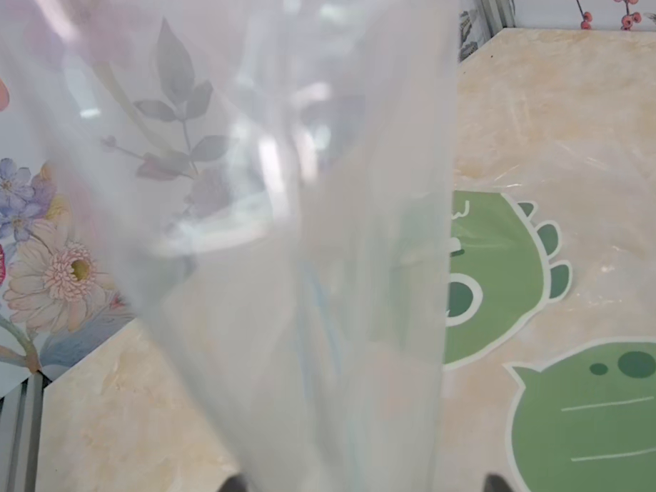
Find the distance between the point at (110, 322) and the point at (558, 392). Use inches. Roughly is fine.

21

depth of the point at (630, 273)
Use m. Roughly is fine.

0.29

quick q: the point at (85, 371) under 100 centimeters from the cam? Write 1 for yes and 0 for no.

1

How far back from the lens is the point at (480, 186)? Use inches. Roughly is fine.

17

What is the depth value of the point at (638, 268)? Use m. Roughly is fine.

0.29

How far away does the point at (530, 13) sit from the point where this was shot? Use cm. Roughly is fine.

62

